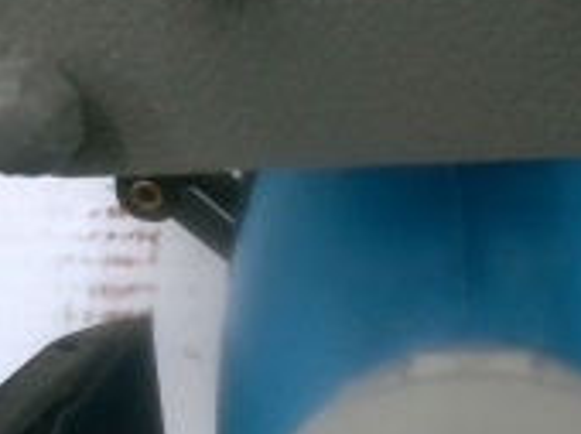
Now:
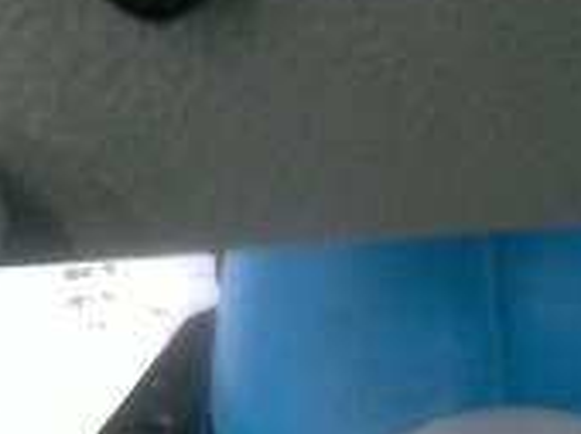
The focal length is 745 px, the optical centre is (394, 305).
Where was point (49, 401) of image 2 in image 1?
out of view
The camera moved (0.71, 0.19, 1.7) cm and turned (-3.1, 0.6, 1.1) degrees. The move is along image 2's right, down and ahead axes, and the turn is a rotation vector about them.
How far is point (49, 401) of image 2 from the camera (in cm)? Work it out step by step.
Same point in image 1: out of view, so can't triangulate
Depth: about 30.2 cm
